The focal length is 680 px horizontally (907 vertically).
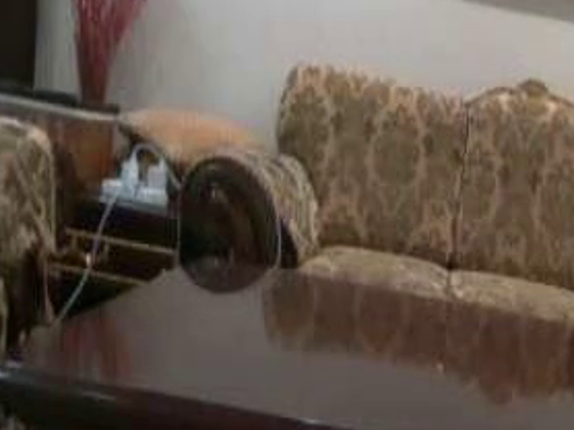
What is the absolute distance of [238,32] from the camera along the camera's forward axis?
3.033 metres

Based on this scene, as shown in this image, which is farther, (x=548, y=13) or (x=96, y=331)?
(x=548, y=13)

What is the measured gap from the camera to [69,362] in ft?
3.215

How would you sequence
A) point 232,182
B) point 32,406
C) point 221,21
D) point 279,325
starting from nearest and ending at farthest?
1. point 32,406
2. point 279,325
3. point 232,182
4. point 221,21

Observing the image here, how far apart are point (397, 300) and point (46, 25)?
2223 millimetres

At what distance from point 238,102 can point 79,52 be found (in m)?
0.632

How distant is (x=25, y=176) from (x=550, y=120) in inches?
71.37

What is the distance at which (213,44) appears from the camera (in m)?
3.059

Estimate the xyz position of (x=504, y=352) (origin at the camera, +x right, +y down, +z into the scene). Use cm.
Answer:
(42.4, 20.0, 125.6)

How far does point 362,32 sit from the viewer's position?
291.9cm

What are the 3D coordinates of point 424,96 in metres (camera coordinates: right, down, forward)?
(0.544, -0.357, 2.624)

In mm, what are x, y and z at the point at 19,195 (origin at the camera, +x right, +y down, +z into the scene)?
(-587, -31, 1694)

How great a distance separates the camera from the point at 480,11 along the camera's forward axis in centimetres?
280.3

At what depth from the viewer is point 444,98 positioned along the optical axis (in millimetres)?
2615

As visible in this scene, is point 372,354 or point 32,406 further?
point 372,354

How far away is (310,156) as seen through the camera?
265.2 cm

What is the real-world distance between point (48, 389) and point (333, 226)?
5.730 ft

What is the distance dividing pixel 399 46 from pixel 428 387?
201.9 cm

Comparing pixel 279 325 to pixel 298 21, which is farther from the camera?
pixel 298 21

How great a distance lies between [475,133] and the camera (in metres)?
2.572

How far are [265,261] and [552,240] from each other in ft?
3.668

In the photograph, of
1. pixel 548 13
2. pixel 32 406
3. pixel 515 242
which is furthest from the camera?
pixel 548 13

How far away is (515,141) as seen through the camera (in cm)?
252.5
